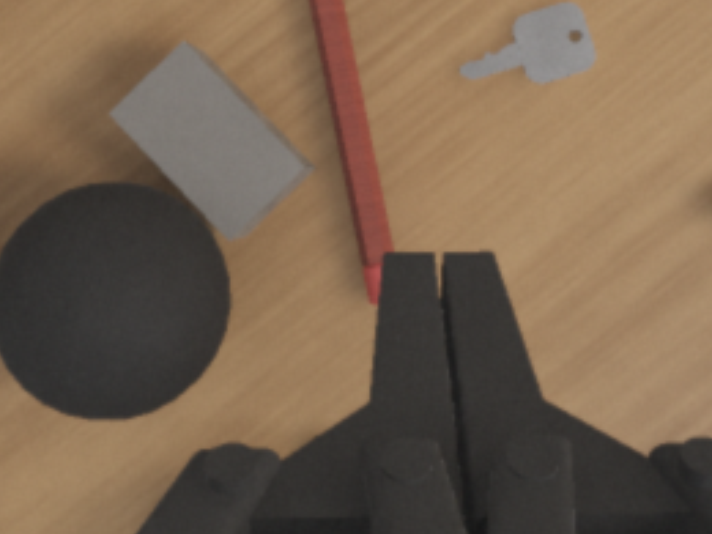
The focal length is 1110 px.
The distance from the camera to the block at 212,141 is 32 centimetres.
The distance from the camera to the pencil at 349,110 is 33 centimetres.
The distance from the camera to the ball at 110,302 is 29 centimetres.
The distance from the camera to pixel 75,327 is 29 centimetres.
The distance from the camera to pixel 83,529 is 36 centimetres.
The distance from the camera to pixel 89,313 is 29 centimetres.
